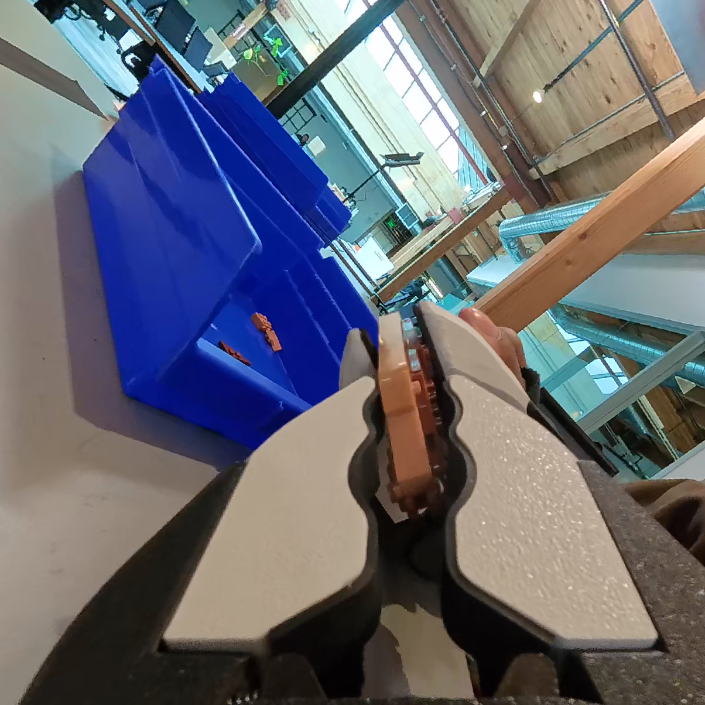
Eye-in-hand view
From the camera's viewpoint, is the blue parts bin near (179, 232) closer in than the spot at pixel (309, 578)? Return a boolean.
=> false
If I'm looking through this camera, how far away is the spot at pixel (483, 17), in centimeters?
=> 509.6 cm
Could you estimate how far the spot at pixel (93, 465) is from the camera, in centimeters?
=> 19.7 cm
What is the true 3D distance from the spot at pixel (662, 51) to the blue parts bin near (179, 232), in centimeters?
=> 432.6 cm
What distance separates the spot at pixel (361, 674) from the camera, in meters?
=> 0.223 m
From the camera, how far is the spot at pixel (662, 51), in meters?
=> 3.361 m
